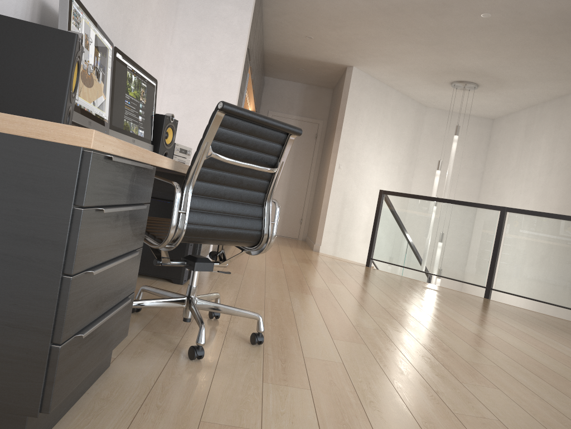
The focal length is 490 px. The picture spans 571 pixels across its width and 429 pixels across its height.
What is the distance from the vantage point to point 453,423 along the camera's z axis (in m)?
1.75

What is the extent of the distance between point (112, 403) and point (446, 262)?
15.9 feet

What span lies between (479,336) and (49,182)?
300 centimetres

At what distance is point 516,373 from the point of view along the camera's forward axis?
254 cm

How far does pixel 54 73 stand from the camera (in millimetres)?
1568

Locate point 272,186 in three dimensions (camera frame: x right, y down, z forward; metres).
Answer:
(-0.06, -0.13, 2.23)

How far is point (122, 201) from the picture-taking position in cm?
137

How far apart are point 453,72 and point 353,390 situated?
5.65 meters

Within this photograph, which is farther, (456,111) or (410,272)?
(456,111)

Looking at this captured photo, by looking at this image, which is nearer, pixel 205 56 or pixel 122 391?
pixel 122 391

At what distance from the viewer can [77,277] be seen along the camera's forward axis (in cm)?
112

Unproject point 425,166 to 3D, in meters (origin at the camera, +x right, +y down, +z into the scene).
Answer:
(2.47, -0.84, 8.75)

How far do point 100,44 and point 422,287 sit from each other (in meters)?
4.10

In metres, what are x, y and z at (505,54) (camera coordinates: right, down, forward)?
(2.47, -1.79, 5.55)

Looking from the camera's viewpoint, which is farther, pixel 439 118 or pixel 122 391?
pixel 439 118

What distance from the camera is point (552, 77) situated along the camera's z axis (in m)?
6.04

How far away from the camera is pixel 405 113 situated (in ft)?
27.0

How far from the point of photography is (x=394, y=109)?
799 centimetres

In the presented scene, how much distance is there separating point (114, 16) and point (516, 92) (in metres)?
5.96

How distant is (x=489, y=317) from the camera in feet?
13.5

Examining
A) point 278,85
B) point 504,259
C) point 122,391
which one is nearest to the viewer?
point 122,391

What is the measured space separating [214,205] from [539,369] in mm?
2018

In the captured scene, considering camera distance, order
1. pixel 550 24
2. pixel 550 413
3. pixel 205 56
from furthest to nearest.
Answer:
pixel 550 24 → pixel 205 56 → pixel 550 413
